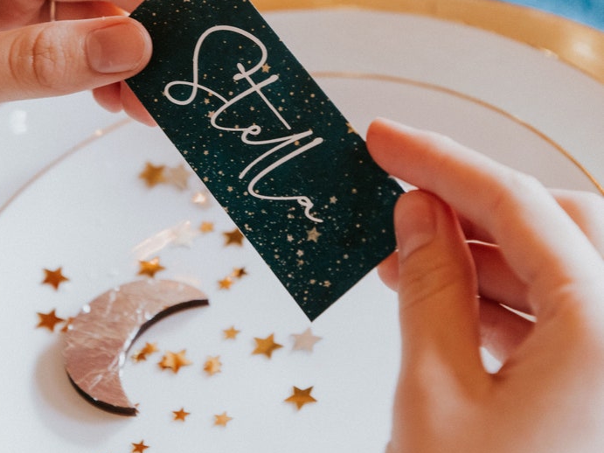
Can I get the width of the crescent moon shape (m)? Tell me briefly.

The real-world width of the crescent moon shape is close to 0.038 m.

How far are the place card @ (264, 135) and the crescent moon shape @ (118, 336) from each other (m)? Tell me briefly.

The place card @ (264, 135) and the crescent moon shape @ (118, 336) sit about 0.077 m from each other.

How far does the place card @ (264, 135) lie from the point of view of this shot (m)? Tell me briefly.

The distance between the lens and the place card @ (264, 135) is 0.395 m.

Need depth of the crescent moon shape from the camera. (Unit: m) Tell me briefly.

Along the camera's viewing axis, the crescent moon shape is 0.430 m out.

